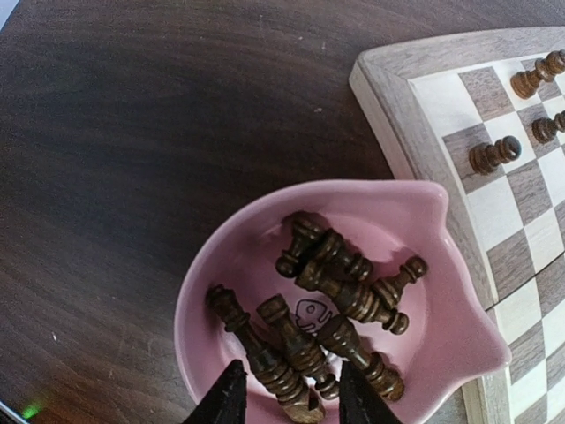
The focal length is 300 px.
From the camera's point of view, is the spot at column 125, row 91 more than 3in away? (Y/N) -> Y.
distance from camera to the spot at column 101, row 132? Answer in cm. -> Roughly 14.9cm.
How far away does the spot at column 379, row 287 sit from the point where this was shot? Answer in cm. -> Roughly 12.6cm.
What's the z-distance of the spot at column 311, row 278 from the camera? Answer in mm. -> Roughly 122mm.
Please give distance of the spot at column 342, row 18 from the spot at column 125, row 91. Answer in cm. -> Roughly 14.1cm.
